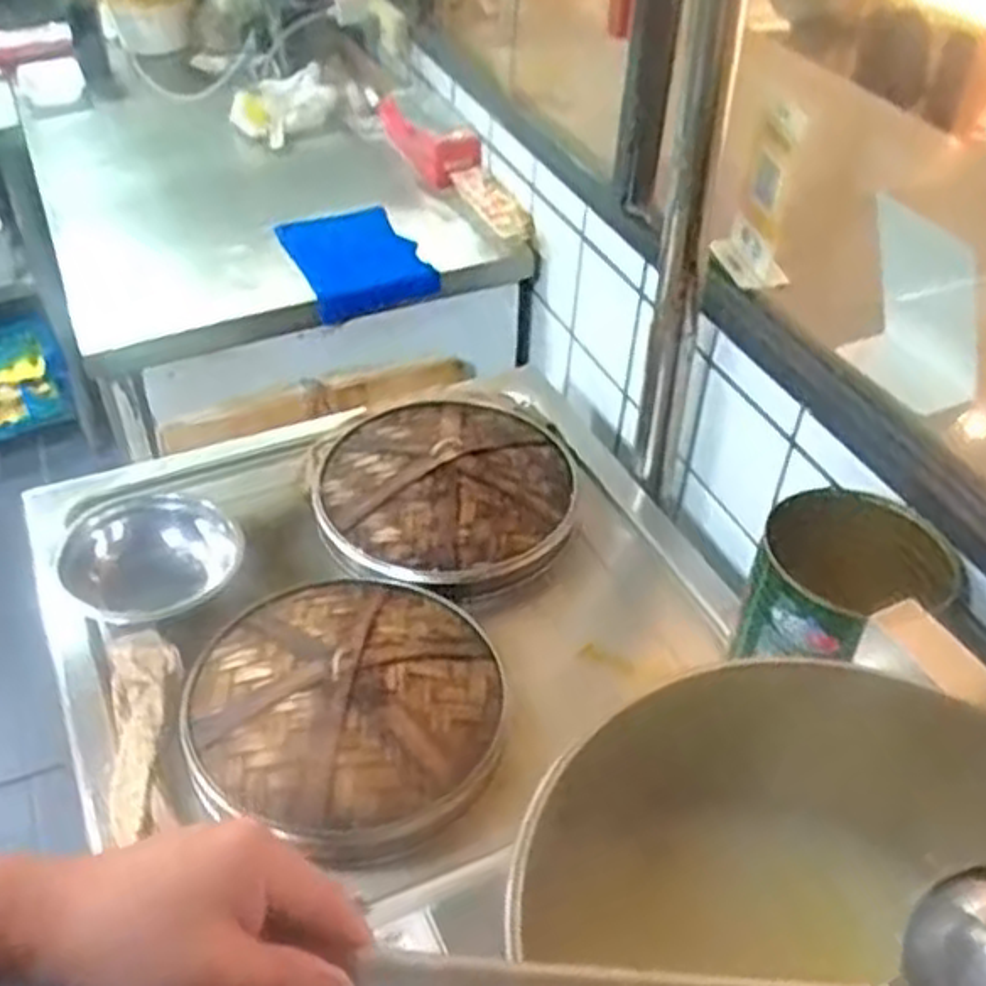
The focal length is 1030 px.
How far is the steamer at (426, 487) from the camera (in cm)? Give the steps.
Edges: (307, 492), (578, 492)
Actual size ≈ 29.0 cm
Size in pixels = 578 − 307 = 271 px
Distance = focal length × actual size / size in pixels = 1030 × 29.0 / 271 = 110.2 cm
